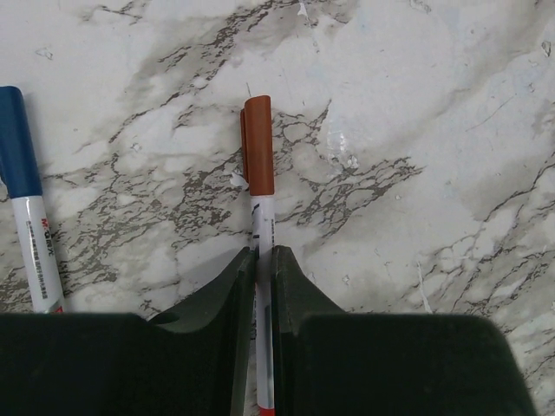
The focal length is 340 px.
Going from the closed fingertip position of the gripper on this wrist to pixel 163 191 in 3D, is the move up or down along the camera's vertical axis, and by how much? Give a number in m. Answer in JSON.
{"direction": "up", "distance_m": 0.027}

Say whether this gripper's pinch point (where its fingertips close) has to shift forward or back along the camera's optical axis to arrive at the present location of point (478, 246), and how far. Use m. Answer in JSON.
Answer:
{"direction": "forward", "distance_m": 0.029}

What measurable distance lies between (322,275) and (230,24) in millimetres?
122

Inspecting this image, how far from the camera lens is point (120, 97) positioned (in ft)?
0.471

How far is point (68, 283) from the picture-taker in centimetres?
14.1

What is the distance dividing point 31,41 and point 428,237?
0.651 ft

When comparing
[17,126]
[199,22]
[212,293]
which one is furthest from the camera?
[199,22]

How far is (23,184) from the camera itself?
12.9 centimetres

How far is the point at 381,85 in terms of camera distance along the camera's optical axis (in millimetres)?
166

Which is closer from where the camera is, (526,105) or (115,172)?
(115,172)

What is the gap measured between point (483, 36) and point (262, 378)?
0.204 metres

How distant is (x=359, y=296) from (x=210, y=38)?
0.139 m

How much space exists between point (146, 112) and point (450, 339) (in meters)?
0.146

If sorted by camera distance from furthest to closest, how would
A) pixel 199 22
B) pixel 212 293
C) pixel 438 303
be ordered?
pixel 438 303 > pixel 199 22 > pixel 212 293

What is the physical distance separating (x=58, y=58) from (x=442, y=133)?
180 millimetres

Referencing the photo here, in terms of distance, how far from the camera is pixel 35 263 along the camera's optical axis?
0.423 ft

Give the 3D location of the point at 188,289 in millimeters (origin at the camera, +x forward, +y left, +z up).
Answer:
(150, 41, -34)

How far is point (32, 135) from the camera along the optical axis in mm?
137

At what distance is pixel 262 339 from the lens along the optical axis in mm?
149

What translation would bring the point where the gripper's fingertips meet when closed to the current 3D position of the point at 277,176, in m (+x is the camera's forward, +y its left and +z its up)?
(0.008, -0.006, 0.035)

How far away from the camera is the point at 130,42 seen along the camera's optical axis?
144 millimetres

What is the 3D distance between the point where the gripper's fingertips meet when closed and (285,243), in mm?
14

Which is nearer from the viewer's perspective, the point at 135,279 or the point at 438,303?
the point at 135,279

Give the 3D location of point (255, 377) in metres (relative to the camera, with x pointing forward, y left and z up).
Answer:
(0.157, 0.012, -0.077)

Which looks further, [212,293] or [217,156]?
[217,156]

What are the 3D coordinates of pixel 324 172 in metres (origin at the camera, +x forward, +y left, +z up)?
(0.162, -0.021, 0.019)

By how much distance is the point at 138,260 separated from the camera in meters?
0.146
